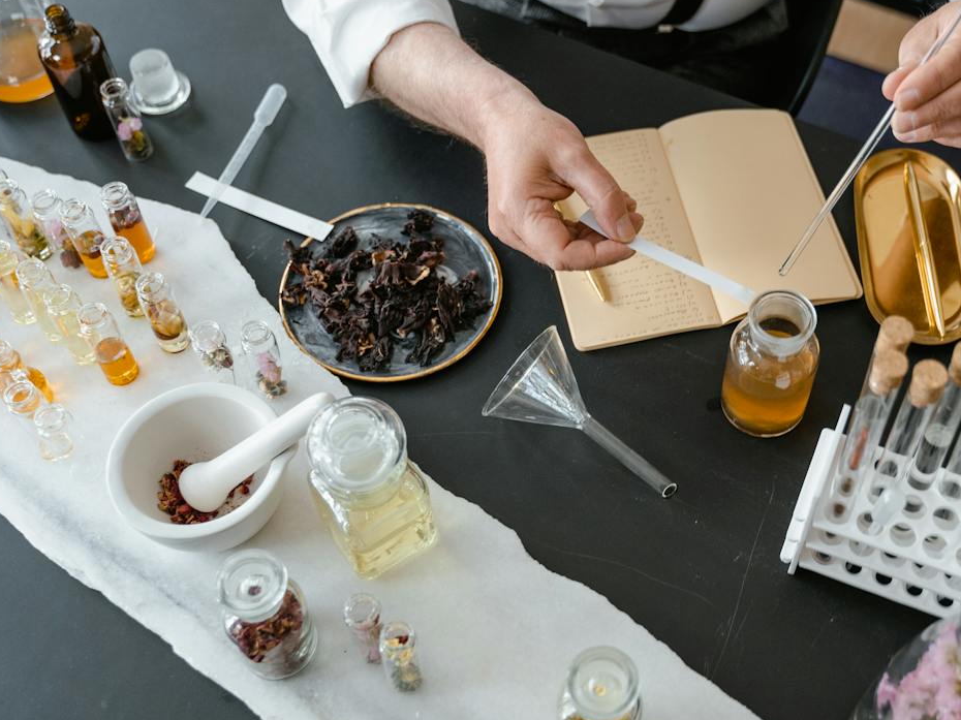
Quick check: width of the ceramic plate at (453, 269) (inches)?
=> About 6.1 inches.
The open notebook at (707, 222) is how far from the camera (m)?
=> About 0.970 metres.
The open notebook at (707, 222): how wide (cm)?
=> About 21.0 centimetres.
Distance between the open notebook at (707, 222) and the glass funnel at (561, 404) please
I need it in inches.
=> About 7.5 inches.
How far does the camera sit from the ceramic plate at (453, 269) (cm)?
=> About 93.9 centimetres.
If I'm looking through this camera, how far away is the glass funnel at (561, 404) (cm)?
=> About 87.7 centimetres.
